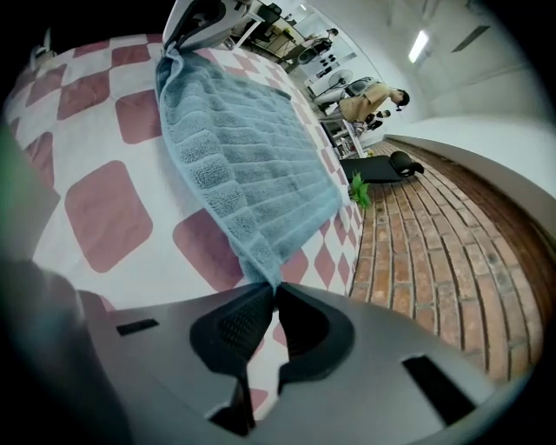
The depth at the spot at 391,225 is 45 cm.
The depth at the towel located at 235,149 is 15 cm.
The depth at the spot at 315,121 is 40 cm.
The depth at the spot at 292,286 is 9 cm.
The depth at the spot at 285,137 is 23 cm.
The depth at the spot at 255,213 is 16 cm.
